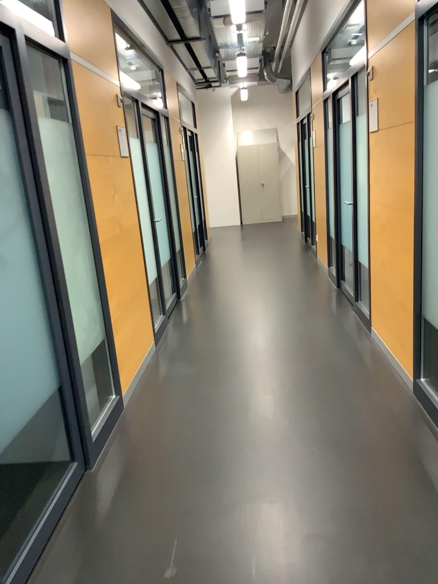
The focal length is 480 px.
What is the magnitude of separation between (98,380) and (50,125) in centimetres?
142

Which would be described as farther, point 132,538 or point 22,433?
point 22,433

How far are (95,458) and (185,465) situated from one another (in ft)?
1.60

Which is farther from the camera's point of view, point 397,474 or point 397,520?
point 397,474

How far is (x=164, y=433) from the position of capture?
2.73 metres

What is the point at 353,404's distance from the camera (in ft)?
9.40

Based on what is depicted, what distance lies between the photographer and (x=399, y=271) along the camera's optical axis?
9.52ft

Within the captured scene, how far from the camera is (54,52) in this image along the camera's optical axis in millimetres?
2307

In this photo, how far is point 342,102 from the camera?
4.69 m

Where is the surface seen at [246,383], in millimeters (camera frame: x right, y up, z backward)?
(191, -659, -3266)

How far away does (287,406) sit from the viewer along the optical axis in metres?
2.91

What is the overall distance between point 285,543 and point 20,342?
1.30 metres

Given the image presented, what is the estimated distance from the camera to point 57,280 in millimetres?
2205

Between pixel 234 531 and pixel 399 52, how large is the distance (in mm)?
2592

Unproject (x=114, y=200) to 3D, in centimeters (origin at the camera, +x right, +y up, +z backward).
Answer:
(-70, 57, -326)

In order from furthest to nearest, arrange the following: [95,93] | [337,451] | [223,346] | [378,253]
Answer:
[223,346]
[378,253]
[95,93]
[337,451]

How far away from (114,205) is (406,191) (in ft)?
6.02

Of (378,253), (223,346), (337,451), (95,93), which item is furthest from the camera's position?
(223,346)

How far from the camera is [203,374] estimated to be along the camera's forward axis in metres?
3.48

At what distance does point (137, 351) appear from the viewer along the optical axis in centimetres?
341

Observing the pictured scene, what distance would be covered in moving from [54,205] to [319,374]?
2035 millimetres

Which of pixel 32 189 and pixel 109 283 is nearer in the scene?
pixel 32 189

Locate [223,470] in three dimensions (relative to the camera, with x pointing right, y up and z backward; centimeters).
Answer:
(3, -90, -235)
